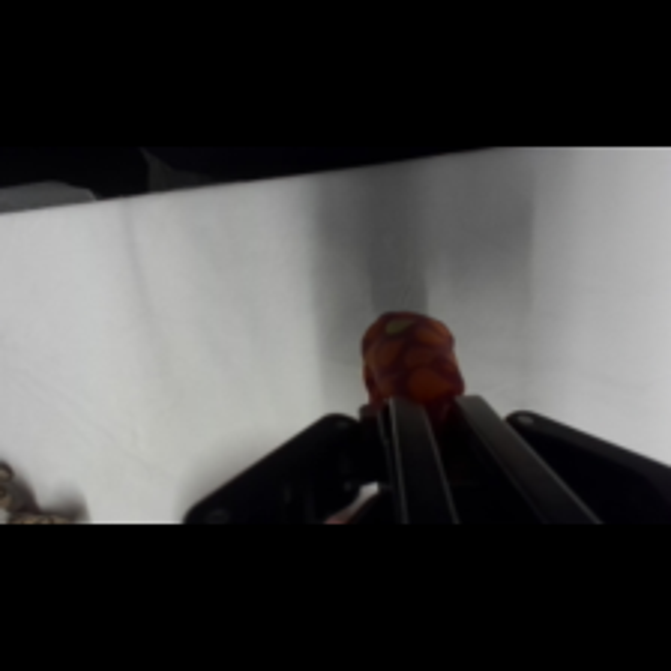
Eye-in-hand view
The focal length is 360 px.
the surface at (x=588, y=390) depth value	0.243 metres.
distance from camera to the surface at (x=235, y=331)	0.254 metres.
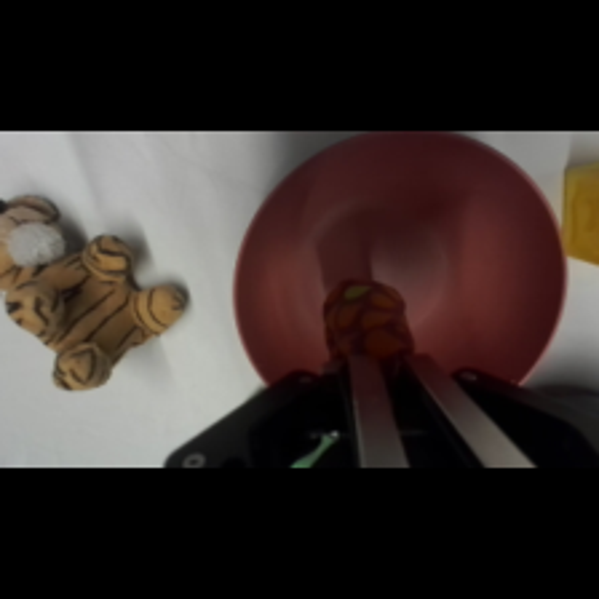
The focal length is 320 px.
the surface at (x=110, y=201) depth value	0.227 metres.
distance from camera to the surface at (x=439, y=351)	0.224 metres.
